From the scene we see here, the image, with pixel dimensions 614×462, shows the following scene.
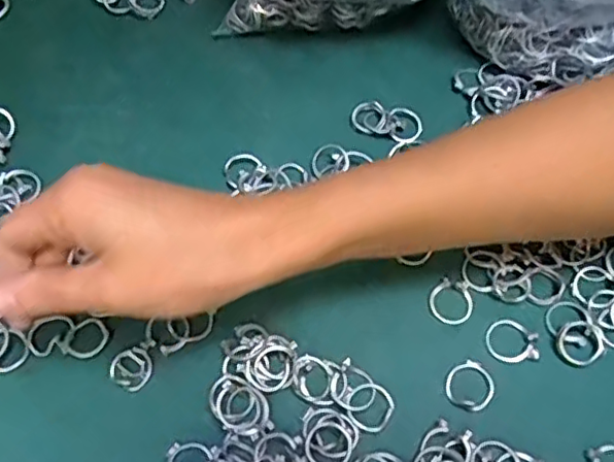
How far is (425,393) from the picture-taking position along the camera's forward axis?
0.998 ft

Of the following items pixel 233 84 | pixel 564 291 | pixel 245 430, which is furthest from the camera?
pixel 233 84

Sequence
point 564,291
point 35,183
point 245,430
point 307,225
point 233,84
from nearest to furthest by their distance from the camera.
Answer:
point 307,225, point 245,430, point 564,291, point 35,183, point 233,84

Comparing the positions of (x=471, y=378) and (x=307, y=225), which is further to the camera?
(x=471, y=378)

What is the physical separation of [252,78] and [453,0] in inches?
5.43

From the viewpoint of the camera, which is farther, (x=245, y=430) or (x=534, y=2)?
(x=534, y=2)

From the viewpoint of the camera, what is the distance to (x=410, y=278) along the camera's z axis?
0.332 m

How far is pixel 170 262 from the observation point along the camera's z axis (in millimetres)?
234

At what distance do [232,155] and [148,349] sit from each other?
12.0 centimetres

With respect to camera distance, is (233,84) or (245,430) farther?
(233,84)

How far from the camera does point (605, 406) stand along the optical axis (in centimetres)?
30.0

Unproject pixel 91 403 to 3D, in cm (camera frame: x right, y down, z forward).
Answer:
(-10.2, 8.2, 30.4)

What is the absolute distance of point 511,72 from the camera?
390 millimetres

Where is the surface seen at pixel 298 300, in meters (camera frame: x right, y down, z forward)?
(-0.004, 0.035, 0.326)

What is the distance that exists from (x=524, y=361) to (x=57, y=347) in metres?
0.227

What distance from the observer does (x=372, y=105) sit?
0.381 m

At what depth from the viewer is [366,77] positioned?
1.281 ft

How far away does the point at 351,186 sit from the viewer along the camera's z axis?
0.833ft

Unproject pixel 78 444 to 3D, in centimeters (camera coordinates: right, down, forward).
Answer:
(-10.5, 9.8, 29.6)

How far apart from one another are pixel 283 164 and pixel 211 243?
13.6 centimetres

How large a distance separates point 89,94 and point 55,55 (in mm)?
42

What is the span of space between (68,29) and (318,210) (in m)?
0.258

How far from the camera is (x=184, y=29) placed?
0.419 m
